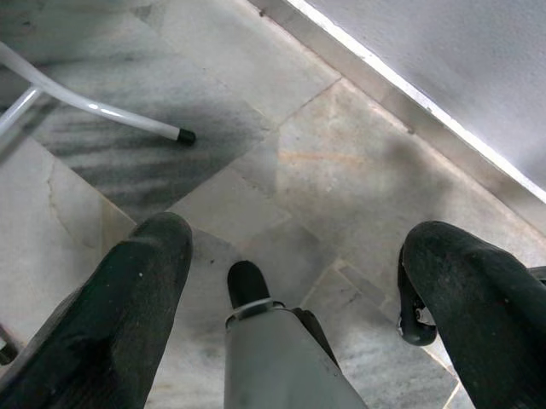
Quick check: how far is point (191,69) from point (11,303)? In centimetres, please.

Approximately 54 centimetres.

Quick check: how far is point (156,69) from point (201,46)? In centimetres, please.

Approximately 10 centimetres.

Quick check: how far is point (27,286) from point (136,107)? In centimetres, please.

Approximately 38 centimetres.

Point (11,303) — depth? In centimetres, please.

About 60 centimetres.

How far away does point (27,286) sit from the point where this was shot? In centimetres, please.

Point (27,286) sits about 61 centimetres away.

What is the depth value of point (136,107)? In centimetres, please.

That's 67 centimetres.

